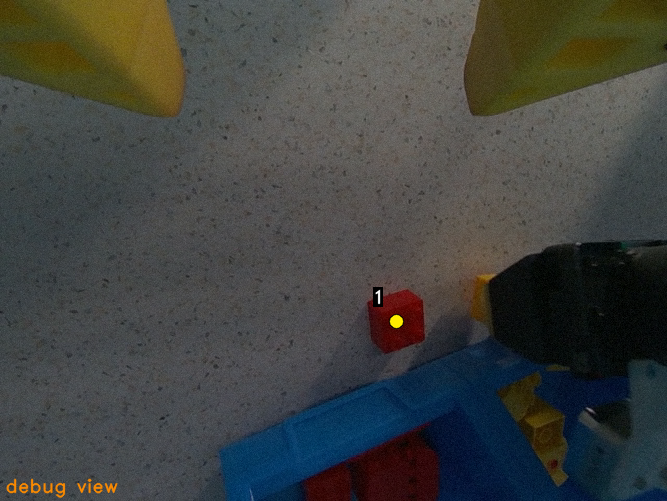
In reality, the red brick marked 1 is four centimetres wide.
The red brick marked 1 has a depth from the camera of twenty-six centimetres.
